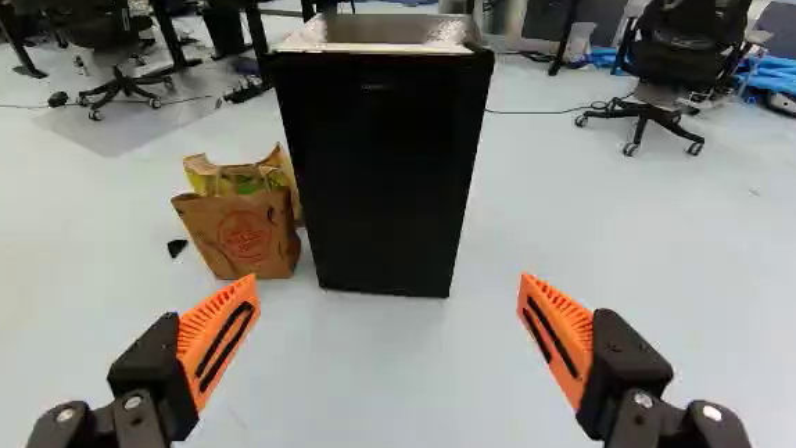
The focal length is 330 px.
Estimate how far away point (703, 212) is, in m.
1.431
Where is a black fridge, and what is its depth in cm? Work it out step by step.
Location: (383, 161)
Opposite edges: (289, 152), (475, 157)
Apparent span = sqrt((475 - 289)**2 + (157 - 152)**2) = 186 px
Real span ~ 43.7 cm
Distance from the camera = focal length * real span / apparent span = 330 * 43.7 / 186 = 77.5 cm
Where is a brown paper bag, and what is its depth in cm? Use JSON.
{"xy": [243, 229], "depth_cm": 109.8}
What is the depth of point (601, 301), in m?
1.105
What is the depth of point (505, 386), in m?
0.902
